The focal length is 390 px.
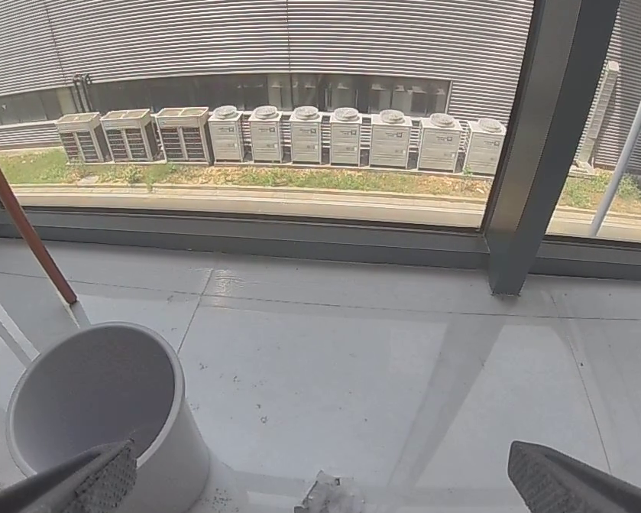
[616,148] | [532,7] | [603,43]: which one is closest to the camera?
[603,43]

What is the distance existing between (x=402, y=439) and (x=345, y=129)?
0.619 metres

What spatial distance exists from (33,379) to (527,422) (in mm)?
763

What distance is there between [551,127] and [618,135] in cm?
32.2

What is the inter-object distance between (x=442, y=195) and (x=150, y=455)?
79.3 cm

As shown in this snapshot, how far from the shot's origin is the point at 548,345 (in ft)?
2.399

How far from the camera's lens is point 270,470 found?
1.870ft

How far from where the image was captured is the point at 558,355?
0.712m

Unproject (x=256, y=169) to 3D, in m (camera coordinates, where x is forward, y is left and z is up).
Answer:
(0.920, 0.152, 0.206)

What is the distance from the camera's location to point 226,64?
0.762m

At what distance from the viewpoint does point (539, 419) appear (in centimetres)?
61.4

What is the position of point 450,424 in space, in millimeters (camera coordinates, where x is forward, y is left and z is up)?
(621, -219, -283)

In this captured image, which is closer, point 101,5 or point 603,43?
point 603,43

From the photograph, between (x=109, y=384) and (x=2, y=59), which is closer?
(x=109, y=384)

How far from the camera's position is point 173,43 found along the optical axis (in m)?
0.738

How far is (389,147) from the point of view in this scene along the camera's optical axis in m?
0.846

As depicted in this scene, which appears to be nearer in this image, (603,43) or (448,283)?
(603,43)

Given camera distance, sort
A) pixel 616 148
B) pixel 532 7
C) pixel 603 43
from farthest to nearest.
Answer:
pixel 616 148, pixel 532 7, pixel 603 43

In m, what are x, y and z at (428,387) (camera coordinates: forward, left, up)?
(0.677, -0.193, -0.235)

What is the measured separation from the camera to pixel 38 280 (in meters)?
0.888

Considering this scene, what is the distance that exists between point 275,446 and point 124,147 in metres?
0.777

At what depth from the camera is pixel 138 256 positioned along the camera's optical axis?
95.2cm

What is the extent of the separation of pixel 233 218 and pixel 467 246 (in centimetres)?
56.9
